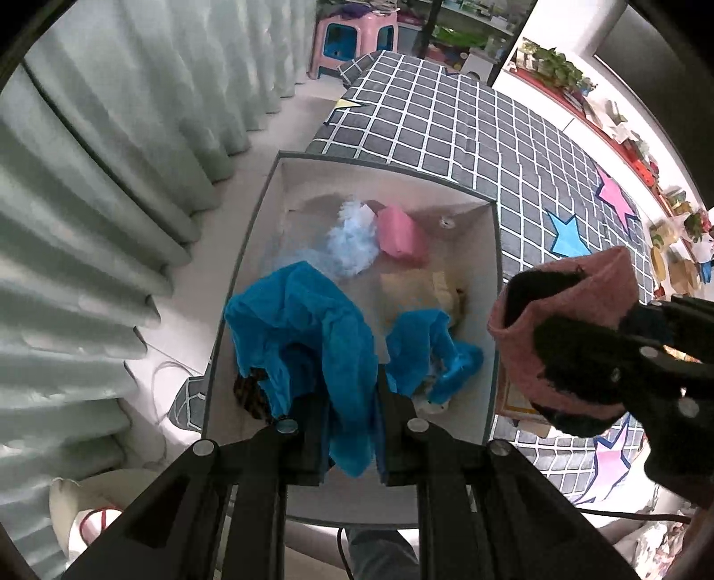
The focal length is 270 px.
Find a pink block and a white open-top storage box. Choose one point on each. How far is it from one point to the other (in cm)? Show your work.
Pink block: pixel (400, 236), depth ~ 24.4 cm
White open-top storage box: pixel (306, 190), depth ~ 25.8 cm
Gap in the image plane ~ 10.5 cm
Depth gap = 25.8 - 24.4 = 1.4 cm
Total distance = sqrt(gap in the image plane**2 + depth gap**2) = sqrt(10.5**2 + 1.4**2) = 10.6 cm
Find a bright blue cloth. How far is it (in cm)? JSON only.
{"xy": [420, 335], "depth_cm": 17.9}
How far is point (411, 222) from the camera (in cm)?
26.3
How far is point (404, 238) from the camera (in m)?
0.25
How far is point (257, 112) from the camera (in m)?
0.88
